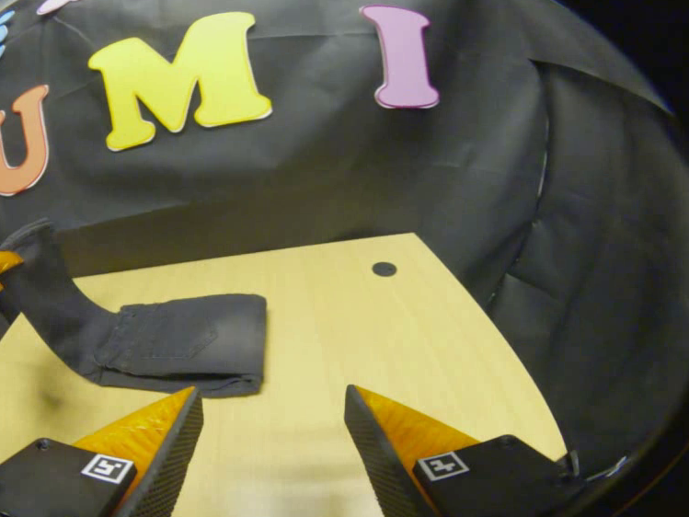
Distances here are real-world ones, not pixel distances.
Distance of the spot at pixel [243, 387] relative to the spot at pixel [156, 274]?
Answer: 49.2 cm
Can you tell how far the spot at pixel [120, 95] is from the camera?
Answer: 40.7 cm
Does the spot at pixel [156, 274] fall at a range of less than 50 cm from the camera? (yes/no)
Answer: No
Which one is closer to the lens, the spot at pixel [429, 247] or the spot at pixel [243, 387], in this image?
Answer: The spot at pixel [243, 387]
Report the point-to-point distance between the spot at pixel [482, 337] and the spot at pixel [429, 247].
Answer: 41.4 cm
